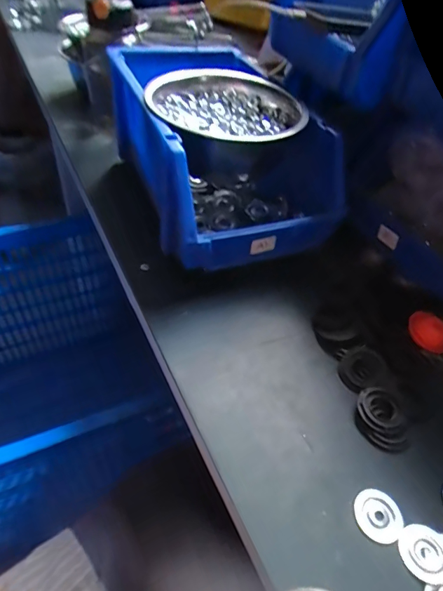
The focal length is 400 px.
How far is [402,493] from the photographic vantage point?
0.314 metres

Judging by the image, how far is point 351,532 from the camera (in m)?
0.292

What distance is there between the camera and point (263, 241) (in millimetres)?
424

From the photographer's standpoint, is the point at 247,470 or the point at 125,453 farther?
the point at 125,453

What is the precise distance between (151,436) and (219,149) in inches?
16.75

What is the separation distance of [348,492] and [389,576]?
2.22 inches

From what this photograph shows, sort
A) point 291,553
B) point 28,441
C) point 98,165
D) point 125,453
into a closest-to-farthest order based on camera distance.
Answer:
point 291,553, point 28,441, point 125,453, point 98,165

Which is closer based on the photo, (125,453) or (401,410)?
(401,410)

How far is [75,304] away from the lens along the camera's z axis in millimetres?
1003

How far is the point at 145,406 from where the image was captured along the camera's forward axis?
526 mm

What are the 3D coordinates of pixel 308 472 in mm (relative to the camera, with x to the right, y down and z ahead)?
(69, 142, 317)

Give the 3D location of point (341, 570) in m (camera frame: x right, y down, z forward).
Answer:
(0.083, 0.191, 0.276)

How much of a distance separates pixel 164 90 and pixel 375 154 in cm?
25.5

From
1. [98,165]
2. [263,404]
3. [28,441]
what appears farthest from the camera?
[98,165]

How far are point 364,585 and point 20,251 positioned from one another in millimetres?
805

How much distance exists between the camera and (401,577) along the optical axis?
27.4cm

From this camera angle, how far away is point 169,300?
0.418m

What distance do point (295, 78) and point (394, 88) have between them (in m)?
0.187

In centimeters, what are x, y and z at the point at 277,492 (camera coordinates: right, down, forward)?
(4.3, 15.2, 30.7)

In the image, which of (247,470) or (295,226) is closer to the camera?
(247,470)

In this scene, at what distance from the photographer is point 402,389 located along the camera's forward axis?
375 mm

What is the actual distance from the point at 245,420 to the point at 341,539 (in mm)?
110

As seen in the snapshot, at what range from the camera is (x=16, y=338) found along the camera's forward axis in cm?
98.4
